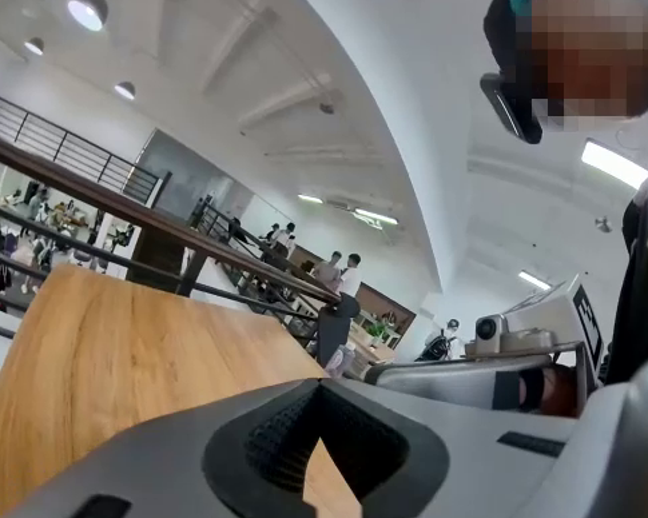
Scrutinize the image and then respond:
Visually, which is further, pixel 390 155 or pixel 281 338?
pixel 390 155

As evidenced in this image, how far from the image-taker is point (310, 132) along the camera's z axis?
3901 mm

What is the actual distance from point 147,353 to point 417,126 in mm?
2000

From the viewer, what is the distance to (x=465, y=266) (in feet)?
13.625

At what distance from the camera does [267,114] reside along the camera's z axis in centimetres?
390.3

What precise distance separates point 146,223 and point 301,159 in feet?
16.644

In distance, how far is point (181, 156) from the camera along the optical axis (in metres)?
4.683

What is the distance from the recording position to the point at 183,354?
0.429m

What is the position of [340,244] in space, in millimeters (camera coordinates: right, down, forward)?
(465, -413, 5891)

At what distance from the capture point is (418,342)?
13.357ft

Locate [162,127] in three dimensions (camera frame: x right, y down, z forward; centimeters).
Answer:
(-406.6, -350.0, 391.9)

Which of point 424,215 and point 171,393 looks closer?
point 171,393

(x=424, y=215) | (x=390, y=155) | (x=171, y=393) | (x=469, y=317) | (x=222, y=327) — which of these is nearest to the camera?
(x=171, y=393)

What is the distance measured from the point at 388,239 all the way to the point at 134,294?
5581 millimetres

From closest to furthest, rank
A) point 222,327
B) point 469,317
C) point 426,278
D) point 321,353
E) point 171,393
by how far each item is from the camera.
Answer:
point 171,393 → point 222,327 → point 321,353 → point 469,317 → point 426,278

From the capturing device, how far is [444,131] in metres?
1.732

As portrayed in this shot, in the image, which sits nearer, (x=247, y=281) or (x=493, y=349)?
(x=493, y=349)

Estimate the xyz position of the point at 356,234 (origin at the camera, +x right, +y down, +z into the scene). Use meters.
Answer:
(0.955, -0.746, 6.020)

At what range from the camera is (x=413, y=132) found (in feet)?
4.531

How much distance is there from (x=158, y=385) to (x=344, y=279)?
297.8cm

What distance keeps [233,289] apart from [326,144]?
3389 millimetres

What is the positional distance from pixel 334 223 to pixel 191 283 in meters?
5.582

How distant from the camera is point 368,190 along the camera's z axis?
15.425ft
